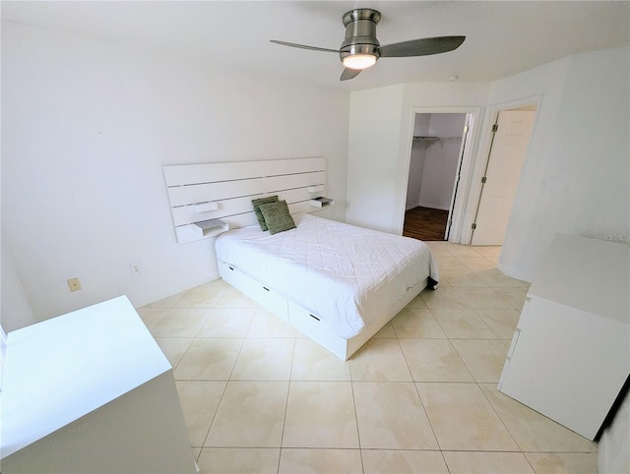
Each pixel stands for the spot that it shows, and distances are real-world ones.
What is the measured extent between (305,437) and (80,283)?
7.27 feet

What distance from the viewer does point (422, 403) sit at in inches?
62.2

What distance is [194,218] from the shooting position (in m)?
2.67

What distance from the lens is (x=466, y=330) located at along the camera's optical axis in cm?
219

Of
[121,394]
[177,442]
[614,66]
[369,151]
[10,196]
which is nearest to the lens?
[121,394]

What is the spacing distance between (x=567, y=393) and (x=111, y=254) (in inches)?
134

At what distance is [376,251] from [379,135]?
228 cm

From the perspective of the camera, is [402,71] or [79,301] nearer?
[79,301]

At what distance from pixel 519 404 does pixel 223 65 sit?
3649 mm

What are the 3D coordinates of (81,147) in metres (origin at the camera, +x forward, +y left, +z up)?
(1.98, 1.82, 0.70)

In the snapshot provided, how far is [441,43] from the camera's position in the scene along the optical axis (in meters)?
1.47

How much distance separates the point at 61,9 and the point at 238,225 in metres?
2.05

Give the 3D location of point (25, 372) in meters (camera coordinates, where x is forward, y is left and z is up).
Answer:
(0.91, 1.04, -0.48)

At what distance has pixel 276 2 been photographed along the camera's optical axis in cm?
147

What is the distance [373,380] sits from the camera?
5.70ft

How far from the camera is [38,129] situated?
5.97 ft

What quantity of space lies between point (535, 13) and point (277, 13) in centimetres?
162

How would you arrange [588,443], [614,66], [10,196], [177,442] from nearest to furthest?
[177,442] → [588,443] → [10,196] → [614,66]

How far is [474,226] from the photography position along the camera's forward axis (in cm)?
392

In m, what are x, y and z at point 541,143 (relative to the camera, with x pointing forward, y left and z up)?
(2.68, -2.39, 0.99)

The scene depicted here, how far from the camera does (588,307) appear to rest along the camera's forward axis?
4.23 feet

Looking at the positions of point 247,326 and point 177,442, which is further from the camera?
point 247,326
